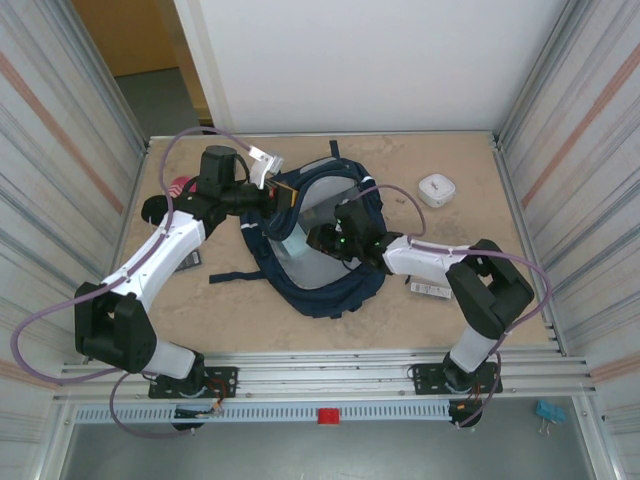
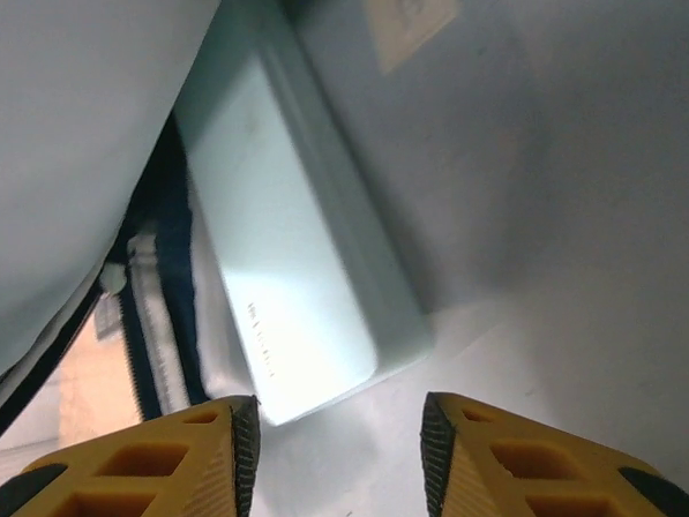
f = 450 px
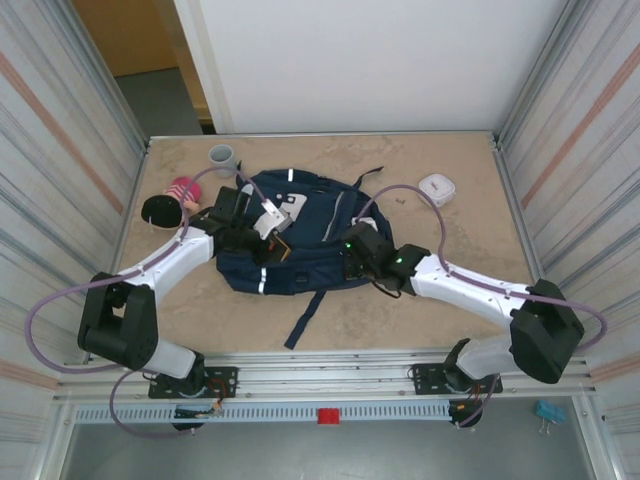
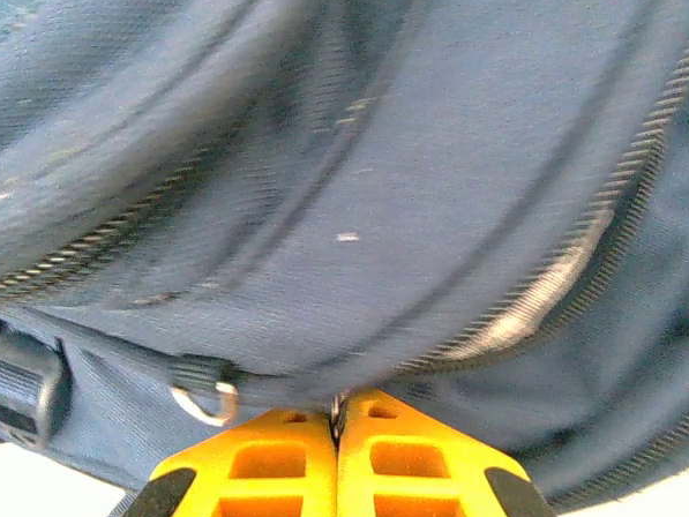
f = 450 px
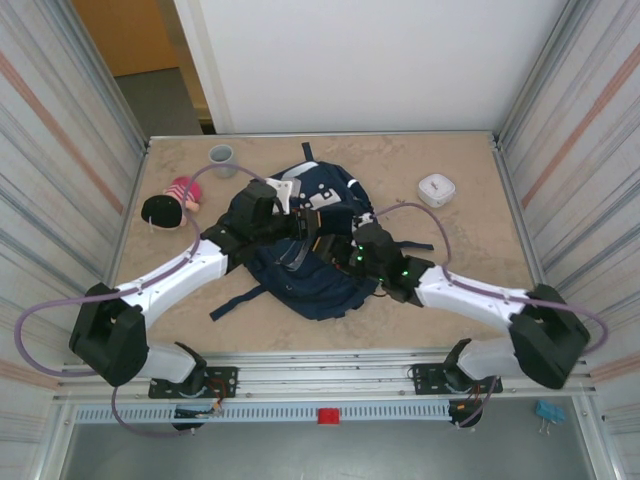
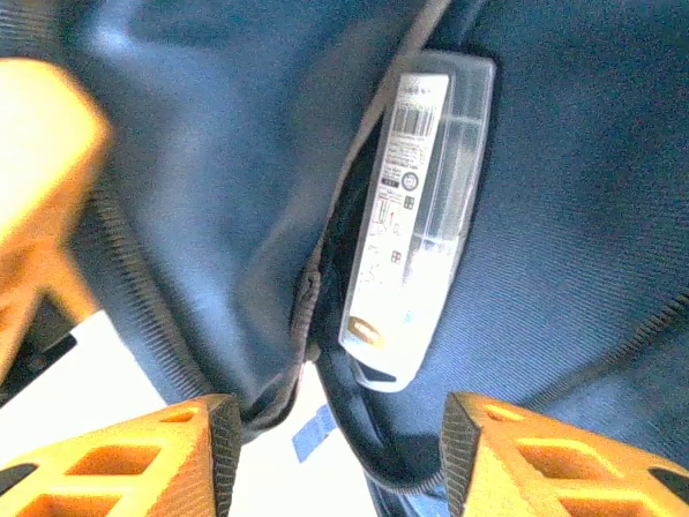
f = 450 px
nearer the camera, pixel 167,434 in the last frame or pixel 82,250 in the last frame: pixel 167,434 in the last frame
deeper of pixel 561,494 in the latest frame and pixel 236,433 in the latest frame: pixel 236,433 in the latest frame
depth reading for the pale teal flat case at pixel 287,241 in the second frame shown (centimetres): 14.0
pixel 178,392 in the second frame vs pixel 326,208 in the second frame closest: pixel 326,208 in the second frame
